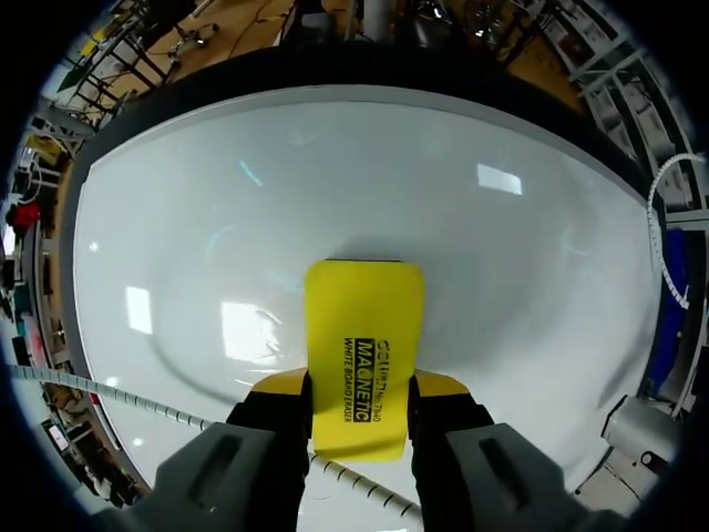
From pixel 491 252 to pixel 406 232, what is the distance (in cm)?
5.3

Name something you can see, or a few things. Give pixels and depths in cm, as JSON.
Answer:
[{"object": "yellow eraser", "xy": [363, 333], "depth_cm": 9.0}, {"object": "whiteboard", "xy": [198, 222], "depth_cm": 11.9}]

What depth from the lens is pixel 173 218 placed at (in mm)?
119

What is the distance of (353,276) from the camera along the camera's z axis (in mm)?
90

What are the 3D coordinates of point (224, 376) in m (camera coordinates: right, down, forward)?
(-0.088, 0.068, 0.122)

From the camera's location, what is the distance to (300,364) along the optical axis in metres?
0.12

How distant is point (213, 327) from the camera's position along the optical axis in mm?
121

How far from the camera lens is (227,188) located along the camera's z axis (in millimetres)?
119

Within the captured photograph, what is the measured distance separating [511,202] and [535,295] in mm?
62

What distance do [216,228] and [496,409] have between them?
0.22 m

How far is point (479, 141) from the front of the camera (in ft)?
0.38

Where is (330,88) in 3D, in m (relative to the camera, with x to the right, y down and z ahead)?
(-0.019, -0.118, 0.116)

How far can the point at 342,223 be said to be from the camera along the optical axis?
0.391 feet

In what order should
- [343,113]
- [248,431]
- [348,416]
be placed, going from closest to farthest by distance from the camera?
[248,431] < [348,416] < [343,113]

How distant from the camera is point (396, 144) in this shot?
11.7 centimetres

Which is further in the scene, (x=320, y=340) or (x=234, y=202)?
(x=234, y=202)

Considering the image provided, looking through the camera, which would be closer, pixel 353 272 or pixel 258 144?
pixel 353 272

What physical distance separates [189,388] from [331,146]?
19.2 centimetres
